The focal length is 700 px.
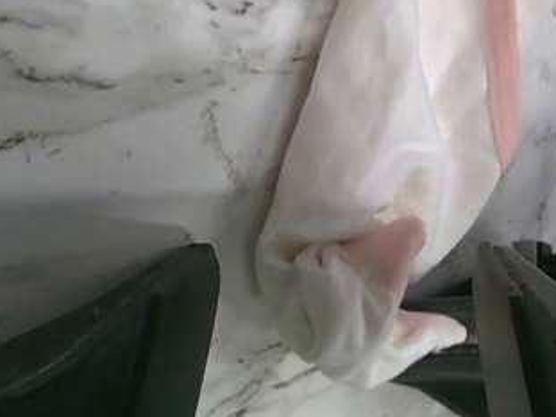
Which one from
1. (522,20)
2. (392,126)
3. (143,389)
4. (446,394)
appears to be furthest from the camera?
(446,394)

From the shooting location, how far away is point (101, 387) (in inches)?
3.66

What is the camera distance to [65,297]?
13.6 cm

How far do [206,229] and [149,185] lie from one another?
2.1 centimetres

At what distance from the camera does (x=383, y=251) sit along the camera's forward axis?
16.4cm

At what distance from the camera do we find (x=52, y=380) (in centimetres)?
8.2

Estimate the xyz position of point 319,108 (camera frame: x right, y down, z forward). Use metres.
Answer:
(0.009, -0.022, 0.156)

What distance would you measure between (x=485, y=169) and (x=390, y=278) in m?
0.050

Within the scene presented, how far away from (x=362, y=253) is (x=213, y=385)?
0.051 meters

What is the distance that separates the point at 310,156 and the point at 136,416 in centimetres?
7.2

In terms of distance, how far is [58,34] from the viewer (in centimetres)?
11.4

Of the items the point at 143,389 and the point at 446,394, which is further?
the point at 446,394

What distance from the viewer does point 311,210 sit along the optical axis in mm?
160

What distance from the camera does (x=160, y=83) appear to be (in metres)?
0.131

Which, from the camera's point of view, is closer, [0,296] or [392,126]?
[0,296]

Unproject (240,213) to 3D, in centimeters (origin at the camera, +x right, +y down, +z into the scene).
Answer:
(-0.8, 0.1, 16.2)

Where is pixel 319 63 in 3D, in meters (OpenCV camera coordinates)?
(0.009, -0.033, 0.157)

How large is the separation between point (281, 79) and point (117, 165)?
0.042m

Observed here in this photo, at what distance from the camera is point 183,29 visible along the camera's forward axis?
0.427 feet

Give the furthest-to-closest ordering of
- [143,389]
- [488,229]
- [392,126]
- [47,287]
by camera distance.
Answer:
[488,229], [392,126], [47,287], [143,389]

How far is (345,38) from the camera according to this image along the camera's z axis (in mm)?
153

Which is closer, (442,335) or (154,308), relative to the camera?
(154,308)
